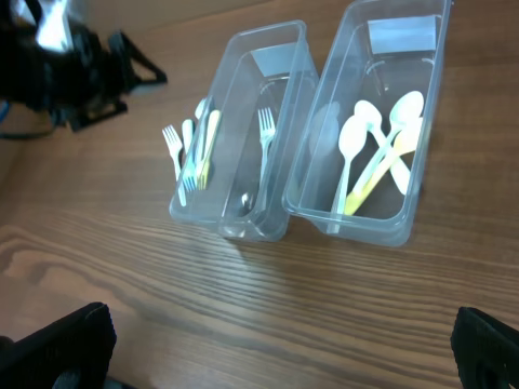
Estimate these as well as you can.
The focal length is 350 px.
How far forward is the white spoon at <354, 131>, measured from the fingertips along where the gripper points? ~16 inches
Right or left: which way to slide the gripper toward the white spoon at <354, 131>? Right
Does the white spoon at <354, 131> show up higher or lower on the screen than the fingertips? Higher
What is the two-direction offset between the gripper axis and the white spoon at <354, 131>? Right 4 inches, down 2 inches
